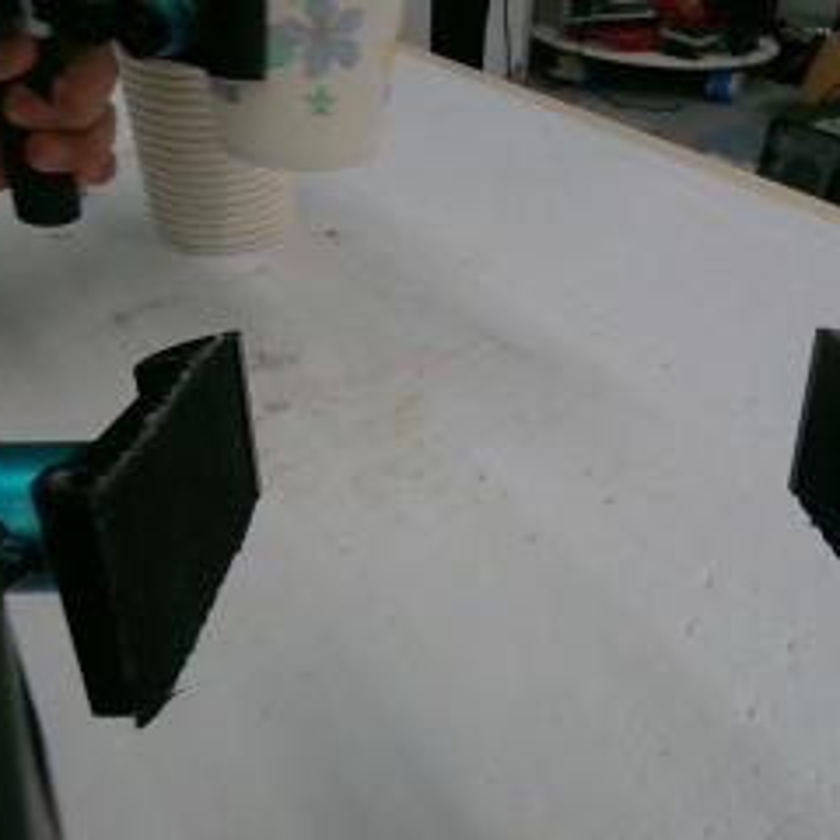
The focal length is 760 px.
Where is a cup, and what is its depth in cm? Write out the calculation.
Pixel: (299, 117)
Opposite edges: (211, 85), (390, 85)
Apparent span = 390 - 211 = 179 px
Physical span ~ 5.3 cm
Depth = focal length * physical span / apparent span = 760 * 5.3 / 179 = 22.5 cm
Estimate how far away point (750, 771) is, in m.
0.188
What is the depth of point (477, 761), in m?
0.186
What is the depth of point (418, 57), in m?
0.671
